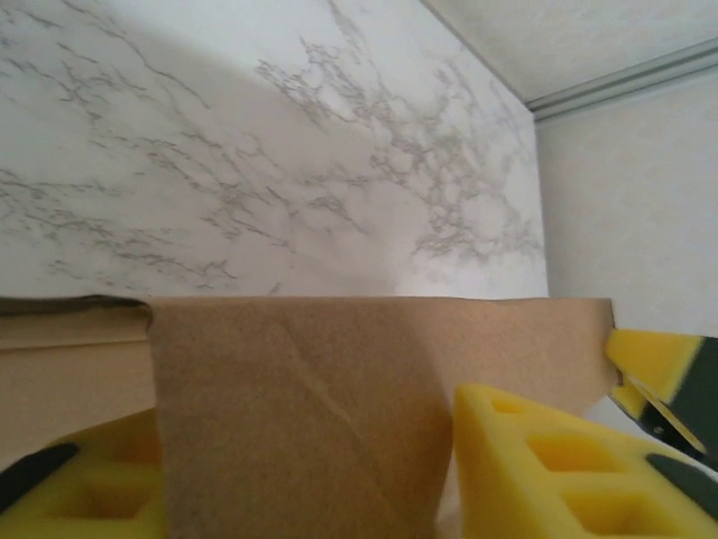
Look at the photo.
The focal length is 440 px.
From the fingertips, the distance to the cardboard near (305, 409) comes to 1.2 inches.
